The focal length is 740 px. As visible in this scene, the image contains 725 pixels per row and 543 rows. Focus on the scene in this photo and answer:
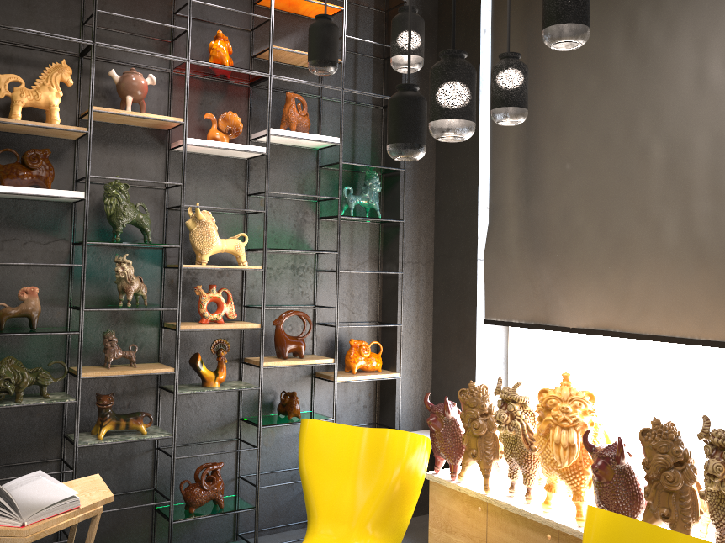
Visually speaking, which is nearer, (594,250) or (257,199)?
(594,250)

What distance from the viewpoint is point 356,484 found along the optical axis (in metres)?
3.49

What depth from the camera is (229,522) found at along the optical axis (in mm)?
4475

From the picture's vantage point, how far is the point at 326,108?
189 inches

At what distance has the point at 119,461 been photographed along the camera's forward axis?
4112mm

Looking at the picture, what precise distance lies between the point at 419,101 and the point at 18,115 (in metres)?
2.31

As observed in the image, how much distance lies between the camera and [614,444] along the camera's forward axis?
3.12 meters

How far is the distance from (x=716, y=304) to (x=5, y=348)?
3438 millimetres

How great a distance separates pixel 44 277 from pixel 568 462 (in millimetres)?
2729

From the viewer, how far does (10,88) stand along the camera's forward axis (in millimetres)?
3764

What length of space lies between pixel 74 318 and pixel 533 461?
8.05ft

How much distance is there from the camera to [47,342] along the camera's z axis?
389cm

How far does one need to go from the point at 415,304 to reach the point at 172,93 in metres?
2.05

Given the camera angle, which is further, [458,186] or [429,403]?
[458,186]

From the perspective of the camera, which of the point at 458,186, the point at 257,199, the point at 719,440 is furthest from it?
the point at 458,186

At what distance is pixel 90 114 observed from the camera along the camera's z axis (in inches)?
147

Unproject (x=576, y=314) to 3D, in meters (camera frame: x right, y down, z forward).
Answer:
(1.16, 0.23, 4.05)

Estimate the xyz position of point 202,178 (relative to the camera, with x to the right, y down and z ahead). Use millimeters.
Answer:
(-940, -546, 4343)

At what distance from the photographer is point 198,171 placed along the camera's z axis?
14.2ft

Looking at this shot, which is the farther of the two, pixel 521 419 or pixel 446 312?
pixel 446 312

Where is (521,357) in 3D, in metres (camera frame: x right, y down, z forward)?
(1.05, 0.57, 4.94)

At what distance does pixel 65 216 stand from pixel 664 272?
10.1ft

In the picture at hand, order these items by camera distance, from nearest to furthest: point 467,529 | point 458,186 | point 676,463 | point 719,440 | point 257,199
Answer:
point 719,440 → point 676,463 → point 467,529 → point 257,199 → point 458,186
